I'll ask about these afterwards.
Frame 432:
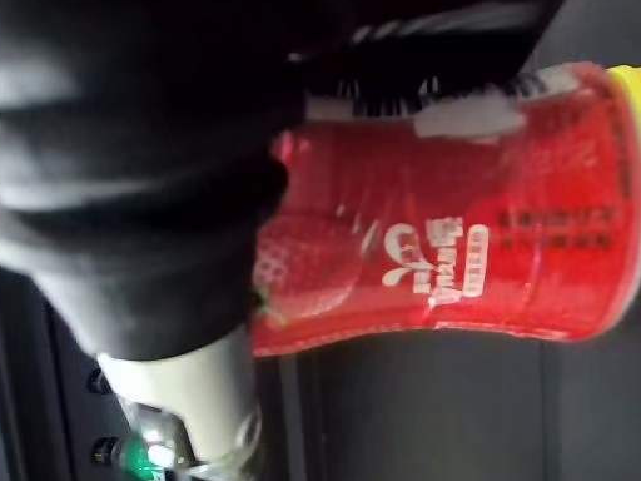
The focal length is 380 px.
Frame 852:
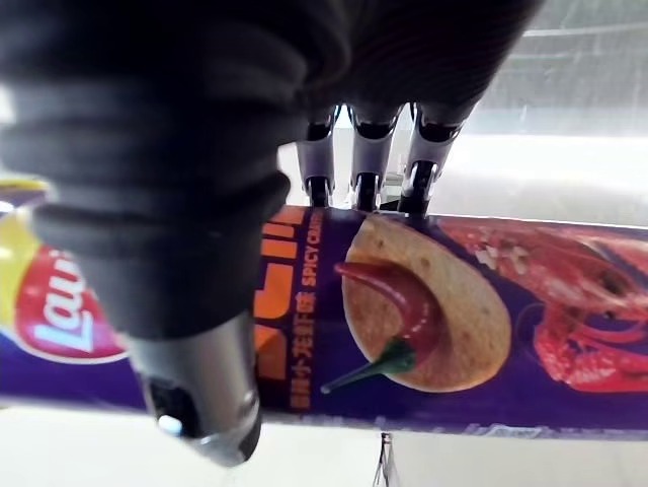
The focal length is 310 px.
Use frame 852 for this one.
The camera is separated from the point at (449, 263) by 3.9 inches.
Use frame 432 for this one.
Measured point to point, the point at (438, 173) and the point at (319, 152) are 1.1 inches apart.
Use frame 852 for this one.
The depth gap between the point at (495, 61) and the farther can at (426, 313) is 1.0 inches.
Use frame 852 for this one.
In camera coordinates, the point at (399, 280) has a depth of 3.7 inches.
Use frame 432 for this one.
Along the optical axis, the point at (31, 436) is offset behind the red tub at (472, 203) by 14.4 inches.
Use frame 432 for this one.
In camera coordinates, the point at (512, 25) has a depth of 3.2 inches.
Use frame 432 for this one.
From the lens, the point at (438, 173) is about 3.5 inches away.
